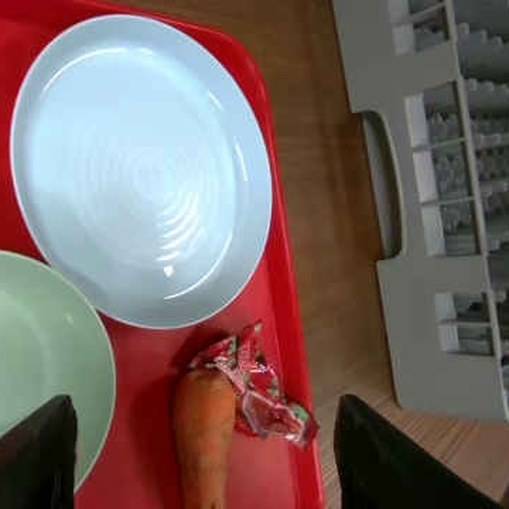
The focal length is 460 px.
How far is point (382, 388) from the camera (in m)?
0.470
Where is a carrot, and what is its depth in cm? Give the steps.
Position in the image: (204, 395)
Endpoints: (176, 439), (231, 439)
Size in pixels = 231 - 176 = 55 px
Real size ≈ 3.3 cm
Depth = focal length × real size / size in pixels = 460 × 3.3 / 55 = 27.6 cm
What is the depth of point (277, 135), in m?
0.383
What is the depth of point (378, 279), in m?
0.477
